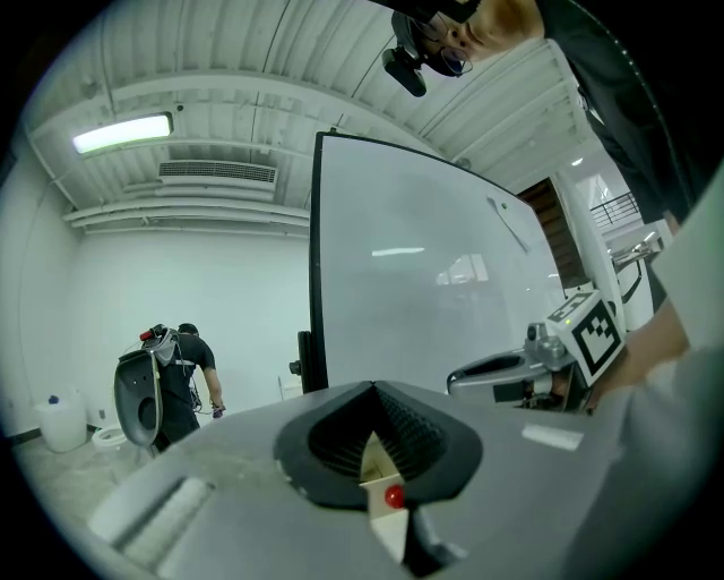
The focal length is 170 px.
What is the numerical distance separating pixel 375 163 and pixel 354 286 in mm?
364

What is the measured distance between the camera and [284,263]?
7.169ft

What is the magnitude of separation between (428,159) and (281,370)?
2444 millimetres

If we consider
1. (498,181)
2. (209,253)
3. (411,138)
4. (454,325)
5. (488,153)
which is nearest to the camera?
(454,325)

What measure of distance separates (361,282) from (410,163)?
17.03 inches

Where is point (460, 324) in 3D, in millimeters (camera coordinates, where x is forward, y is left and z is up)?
(348, -216, -74)

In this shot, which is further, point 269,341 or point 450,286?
point 269,341

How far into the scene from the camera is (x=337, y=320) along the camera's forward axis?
0.282 meters

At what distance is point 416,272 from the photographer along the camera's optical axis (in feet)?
1.146

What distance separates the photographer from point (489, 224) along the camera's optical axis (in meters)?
0.480

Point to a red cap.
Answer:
(393, 497)

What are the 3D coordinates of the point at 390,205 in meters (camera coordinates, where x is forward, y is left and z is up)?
(0.379, -0.064, 0.205)

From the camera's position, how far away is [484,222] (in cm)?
47.4

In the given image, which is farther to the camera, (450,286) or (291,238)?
(291,238)

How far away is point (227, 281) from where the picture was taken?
6.046ft

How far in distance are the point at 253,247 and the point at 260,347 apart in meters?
1.315

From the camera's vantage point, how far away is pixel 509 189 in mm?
1634

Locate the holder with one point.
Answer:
(379, 469)

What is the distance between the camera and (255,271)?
2.004 m
